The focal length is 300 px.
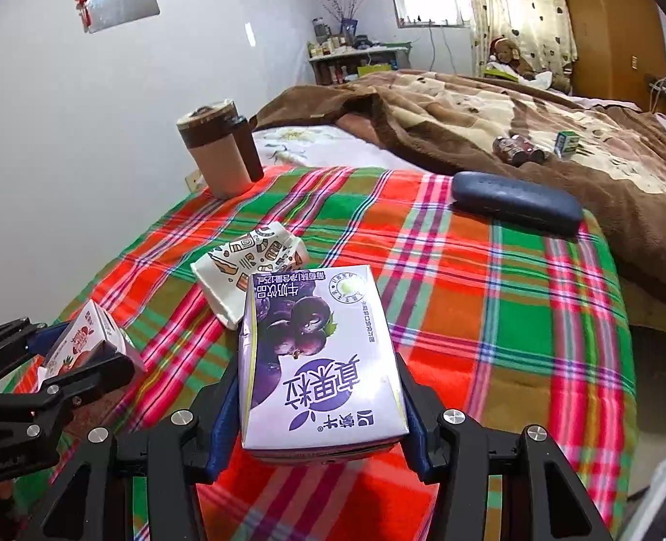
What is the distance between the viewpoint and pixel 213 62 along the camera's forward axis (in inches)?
46.40

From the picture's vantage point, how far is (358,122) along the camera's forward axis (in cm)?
70.4

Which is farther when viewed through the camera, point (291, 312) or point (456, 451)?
point (291, 312)

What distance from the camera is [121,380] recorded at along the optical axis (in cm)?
11.3

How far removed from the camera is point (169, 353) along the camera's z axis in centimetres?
20.1

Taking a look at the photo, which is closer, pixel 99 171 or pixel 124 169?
pixel 99 171

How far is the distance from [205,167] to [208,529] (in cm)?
39.8

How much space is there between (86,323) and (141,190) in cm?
119.1

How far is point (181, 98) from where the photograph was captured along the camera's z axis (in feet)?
3.59

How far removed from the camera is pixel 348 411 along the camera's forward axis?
7.9 centimetres

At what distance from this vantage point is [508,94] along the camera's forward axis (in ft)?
3.21

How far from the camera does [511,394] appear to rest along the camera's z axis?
135mm

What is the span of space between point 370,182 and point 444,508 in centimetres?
33.8

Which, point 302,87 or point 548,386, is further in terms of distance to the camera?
point 302,87

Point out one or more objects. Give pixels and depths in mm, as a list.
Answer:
- purple blueberry milk carton (315, 357): 91 mm

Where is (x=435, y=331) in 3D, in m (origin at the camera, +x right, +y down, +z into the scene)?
(0.065, 0.038, 0.179)

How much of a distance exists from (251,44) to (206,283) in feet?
6.01

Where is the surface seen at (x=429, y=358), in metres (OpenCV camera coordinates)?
(0.058, 0.051, 0.165)
